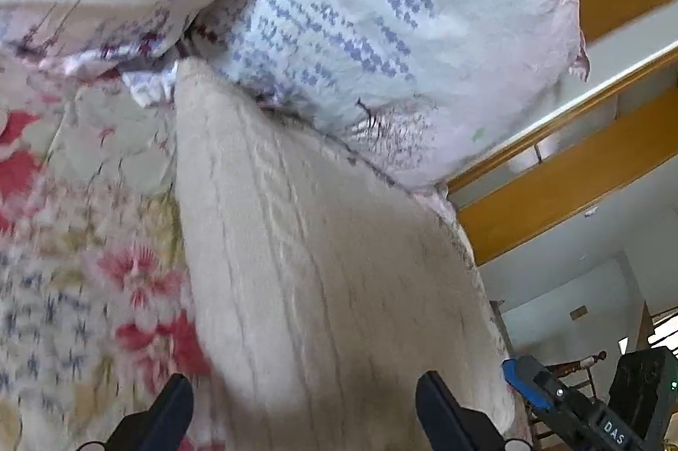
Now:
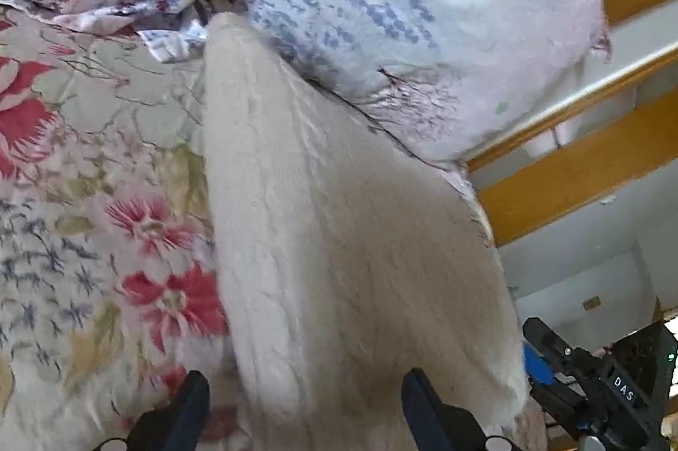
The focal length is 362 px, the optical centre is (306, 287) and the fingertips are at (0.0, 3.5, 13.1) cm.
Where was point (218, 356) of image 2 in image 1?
[205, 395]
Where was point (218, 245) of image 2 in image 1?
[194, 287]
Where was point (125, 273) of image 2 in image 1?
[118, 323]
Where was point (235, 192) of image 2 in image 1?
[207, 237]
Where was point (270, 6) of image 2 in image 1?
[250, 45]
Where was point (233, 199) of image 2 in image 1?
[205, 243]
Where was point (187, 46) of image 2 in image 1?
[169, 90]
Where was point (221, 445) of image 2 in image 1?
out of view
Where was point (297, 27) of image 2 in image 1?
[276, 65]
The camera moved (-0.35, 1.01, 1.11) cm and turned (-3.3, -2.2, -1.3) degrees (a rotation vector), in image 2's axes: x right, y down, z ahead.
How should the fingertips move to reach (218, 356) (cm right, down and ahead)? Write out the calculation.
Same point in image 1: (205, 395)
Lens distortion: too large to triangulate
Estimated depth ~ 13.3 cm
Right of the camera ~ -3.4 cm
Down from the camera ~ 2.6 cm
Offset = (right, down, depth) - fingertips = (-3.4, 2.6, 13.3) - (0.0, 3.5, 13.1) = (-3.4, -0.9, 0.2) cm
Between the fingers? maybe
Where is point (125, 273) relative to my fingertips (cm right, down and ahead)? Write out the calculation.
Same point in image 1: (118, 323)
Lens distortion: too large to triangulate
Estimated depth ~ 11.7 cm
Right of the camera ~ -6.4 cm
Down from the camera ~ -0.5 cm
Offset = (right, down, depth) - fingertips = (-6.4, -0.5, 11.7) - (0.0, 3.5, 13.1) = (-6.4, -4.0, -1.4) cm
Between the fingers? no
